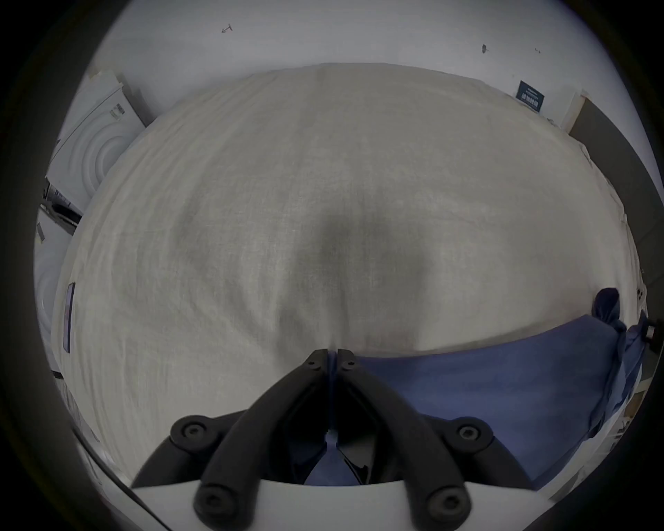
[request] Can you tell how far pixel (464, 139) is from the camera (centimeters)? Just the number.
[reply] 18.5
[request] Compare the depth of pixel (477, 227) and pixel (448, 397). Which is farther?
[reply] pixel (477, 227)
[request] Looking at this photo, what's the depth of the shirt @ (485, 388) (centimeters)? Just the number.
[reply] 9.3
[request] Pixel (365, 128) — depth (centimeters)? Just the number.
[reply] 19.1
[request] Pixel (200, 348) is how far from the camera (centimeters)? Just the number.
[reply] 11.6
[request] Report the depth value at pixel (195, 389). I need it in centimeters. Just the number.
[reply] 10.4
